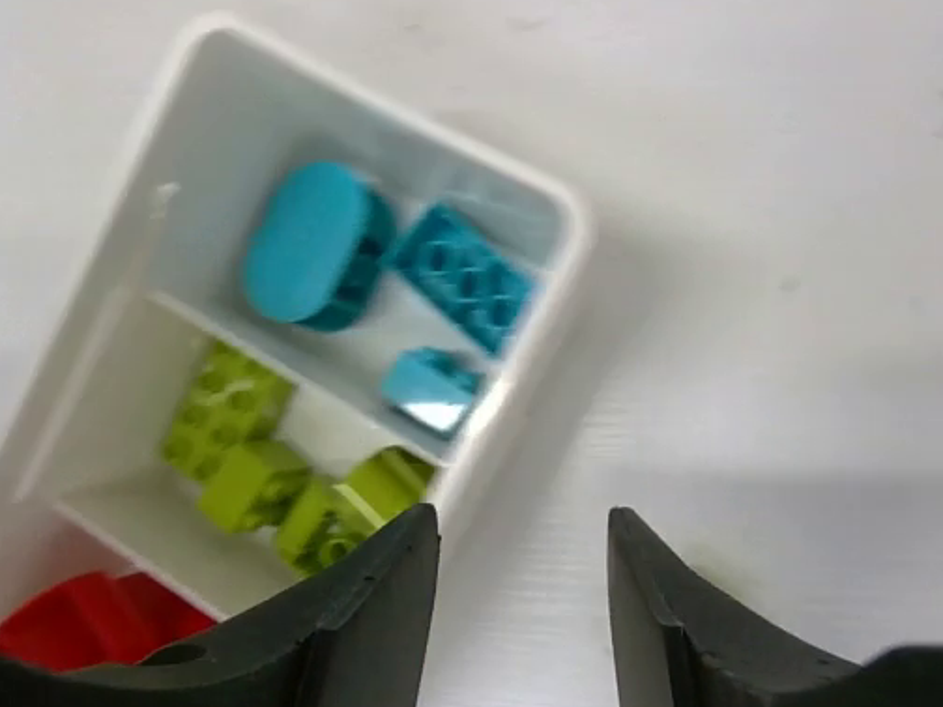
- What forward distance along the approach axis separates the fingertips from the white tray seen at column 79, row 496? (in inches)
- 2.8 inches
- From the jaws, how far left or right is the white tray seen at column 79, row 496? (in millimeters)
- 167 millimeters to the left
